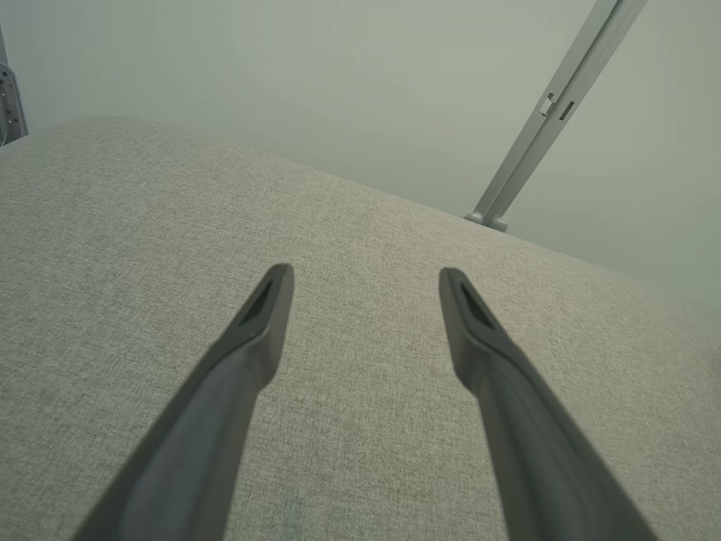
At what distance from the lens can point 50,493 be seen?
0.148 m

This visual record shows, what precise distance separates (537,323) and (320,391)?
0.677 ft

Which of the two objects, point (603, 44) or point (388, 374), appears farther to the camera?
point (603, 44)

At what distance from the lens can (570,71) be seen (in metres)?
0.538

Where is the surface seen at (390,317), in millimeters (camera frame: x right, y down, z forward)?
(22, 35, 271)

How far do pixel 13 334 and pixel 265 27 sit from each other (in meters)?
0.527

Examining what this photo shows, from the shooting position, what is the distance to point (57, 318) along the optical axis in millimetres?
198

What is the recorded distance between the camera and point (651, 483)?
239 millimetres

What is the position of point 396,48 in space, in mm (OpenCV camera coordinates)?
(54, -332, 535)

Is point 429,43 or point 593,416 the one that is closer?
point 593,416

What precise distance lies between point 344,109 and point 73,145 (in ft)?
1.316

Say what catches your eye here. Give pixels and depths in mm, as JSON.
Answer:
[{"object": "pale wall", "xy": [326, 75], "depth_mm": 569}]

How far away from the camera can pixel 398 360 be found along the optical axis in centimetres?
24.6

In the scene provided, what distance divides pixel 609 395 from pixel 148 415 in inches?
12.42

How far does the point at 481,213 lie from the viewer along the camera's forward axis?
719 millimetres

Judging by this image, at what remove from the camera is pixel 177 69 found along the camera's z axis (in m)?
0.579

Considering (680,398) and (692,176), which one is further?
(692,176)

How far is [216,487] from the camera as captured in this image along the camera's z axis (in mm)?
63
